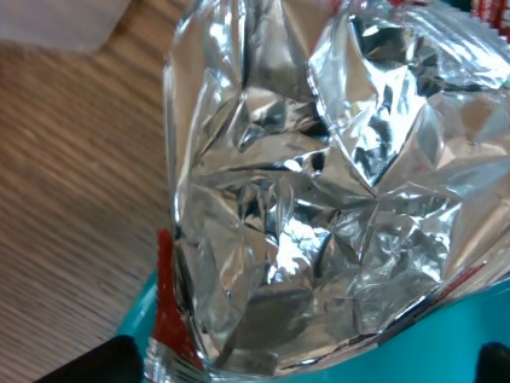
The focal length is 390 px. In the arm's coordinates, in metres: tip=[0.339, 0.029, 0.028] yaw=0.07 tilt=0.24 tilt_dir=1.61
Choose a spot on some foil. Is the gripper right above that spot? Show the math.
Foil: pixel (384, 152)
Where the gripper would land: (305, 357)
Gap right in the image ≈ 0.016 m
Gap up in the image ≈ 0.049 m
Image right, in the arm's axes = (cos(yaw), sin(yaw)) = (cos(0.07), sin(0.07)) = (0.998, 0.070)
Image up, in the arm's axes = (-sin(yaw), cos(yaw)) = (-0.070, 0.998)
Move = gap right × image right + gap up × image up = 0.016 × (0.998, 0.070) + 0.049 × (-0.070, 0.998) = (0.013, 0.050) m
Target = tip + move = (0.339, 0.029) + (0.013, 0.050) = (0.352, 0.079) m
Length of the move = √(0.013² + 0.050²) = 0.052 m
Lined up (within 0.02 m)? 0.052 ≥ 0.02, so no
